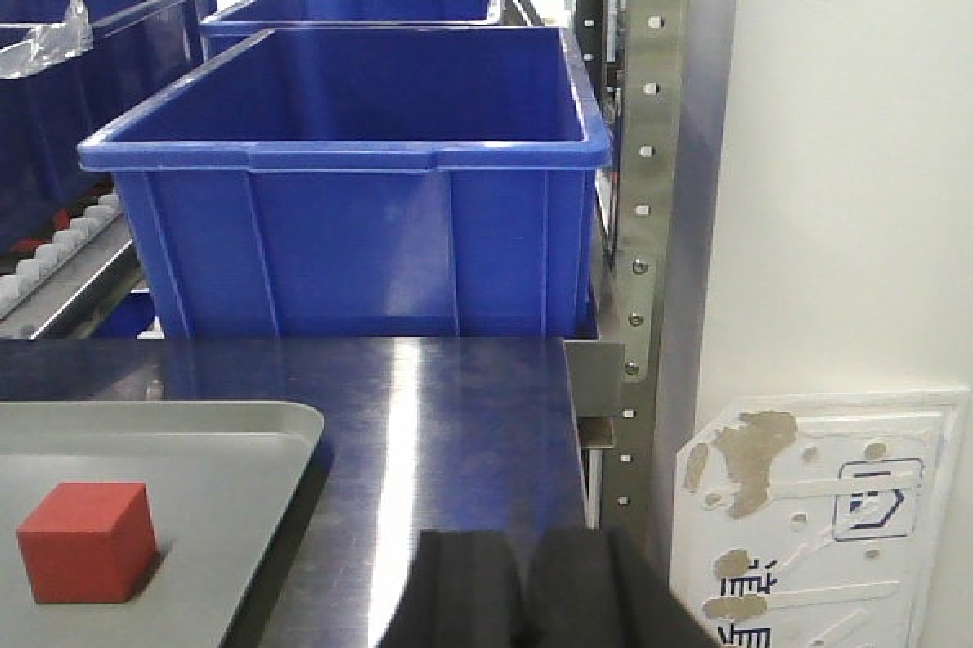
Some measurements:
The separation between the fingertips and the red block at [89, 539] measures 10.4 inches.
